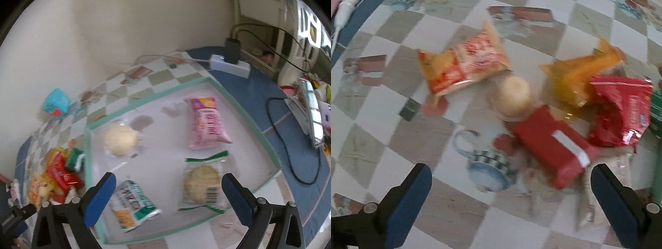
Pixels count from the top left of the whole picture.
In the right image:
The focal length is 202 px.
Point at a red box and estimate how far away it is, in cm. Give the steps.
Location: (553, 146)
Edges: (533, 110), (580, 173)
Size in pixels = sqrt((580 - 533)^2 + (173 - 110)^2) = 79 px
Actual size: about 7.4 cm
Distance from the camera = focal length * actual size / size in pixels = 202 * 7.4 / 79 = 18.9 cm
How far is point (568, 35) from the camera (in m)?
0.252
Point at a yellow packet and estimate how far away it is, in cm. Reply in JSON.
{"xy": [583, 74], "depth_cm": 18.3}
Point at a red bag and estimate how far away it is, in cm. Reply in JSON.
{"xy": [622, 110], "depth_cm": 16.7}
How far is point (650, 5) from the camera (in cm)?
29.1
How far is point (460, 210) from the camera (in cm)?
18.0
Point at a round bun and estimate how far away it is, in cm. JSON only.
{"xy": [514, 94], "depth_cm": 18.6}
